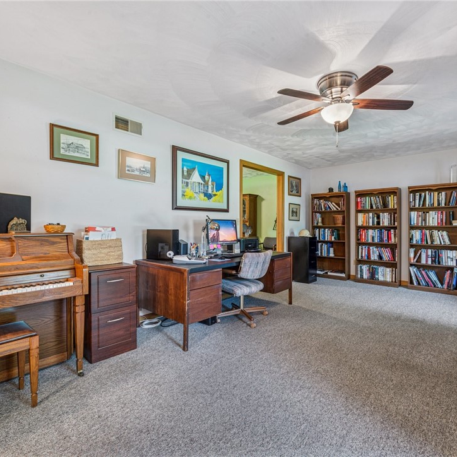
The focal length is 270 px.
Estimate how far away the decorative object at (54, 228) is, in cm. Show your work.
Opposite edges: (43, 227), (66, 227)
Physical size ≈ 18.9 cm
Size in pixels = 66 − 43 = 23 px
Depth = focal length × physical size ÷ size in pixels = 270 × 18.9 ÷ 23 = 221.9 cm
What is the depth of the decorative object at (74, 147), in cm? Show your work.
Opposite edges: (49, 141), (99, 148)
Physical size ≈ 46.4 cm
Size in pixels = √((99 − 49)² + (148 − 141)²) = 50 px
Depth = focal length × physical size ÷ size in pixels = 270 × 46.4 ÷ 50 = 250.6 cm
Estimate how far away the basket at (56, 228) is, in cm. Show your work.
Opposite edges: (43, 227), (65, 227)
Physical size ≈ 18.8 cm
Size in pixels = 65 − 43 = 22 px
Depth = focal length × physical size ÷ size in pixels = 270 × 18.8 ÷ 22 = 230.7 cm
